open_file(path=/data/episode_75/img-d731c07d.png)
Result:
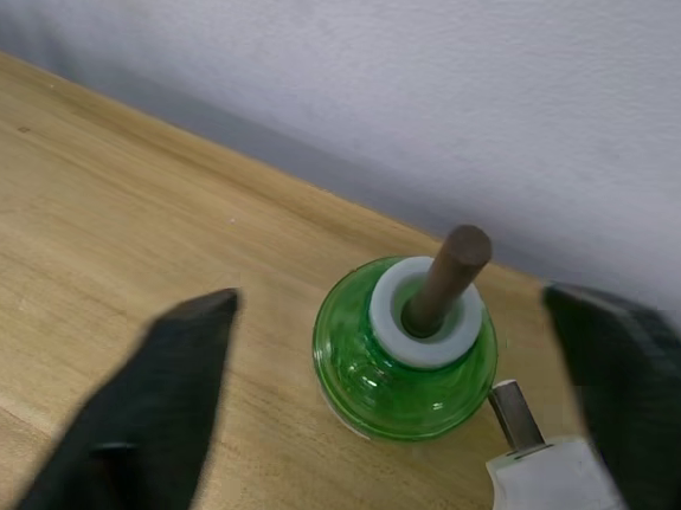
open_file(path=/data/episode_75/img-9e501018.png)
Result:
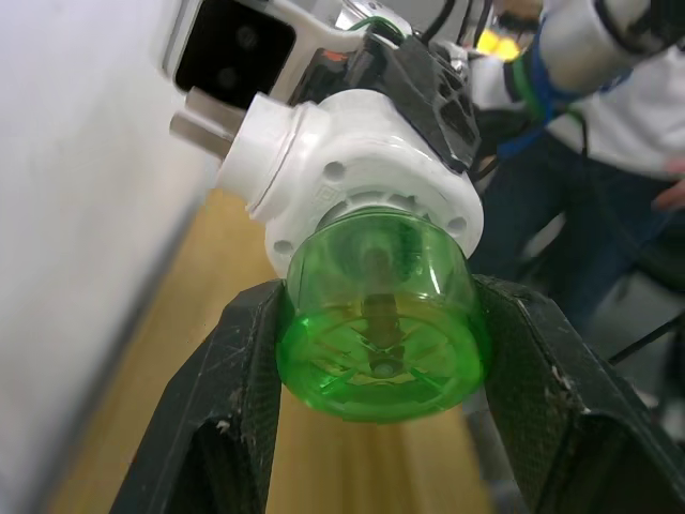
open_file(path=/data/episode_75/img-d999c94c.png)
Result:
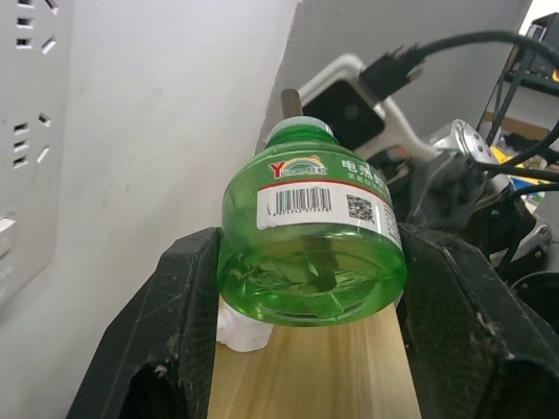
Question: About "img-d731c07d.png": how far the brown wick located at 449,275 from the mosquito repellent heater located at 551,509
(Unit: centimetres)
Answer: 6.2 centimeters

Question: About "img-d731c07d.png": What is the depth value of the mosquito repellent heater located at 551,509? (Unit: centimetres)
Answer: 9.6 centimeters

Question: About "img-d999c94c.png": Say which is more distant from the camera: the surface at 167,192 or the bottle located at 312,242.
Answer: the surface at 167,192

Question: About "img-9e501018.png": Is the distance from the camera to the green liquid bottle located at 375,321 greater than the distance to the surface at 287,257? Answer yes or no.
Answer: no

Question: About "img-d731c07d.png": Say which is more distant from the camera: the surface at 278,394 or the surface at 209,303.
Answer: the surface at 278,394

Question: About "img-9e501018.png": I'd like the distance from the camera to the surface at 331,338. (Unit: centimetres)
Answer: 8.1 centimeters

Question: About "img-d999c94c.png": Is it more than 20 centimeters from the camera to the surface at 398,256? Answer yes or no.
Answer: no

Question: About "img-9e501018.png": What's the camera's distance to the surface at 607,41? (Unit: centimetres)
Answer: 24.8 centimeters

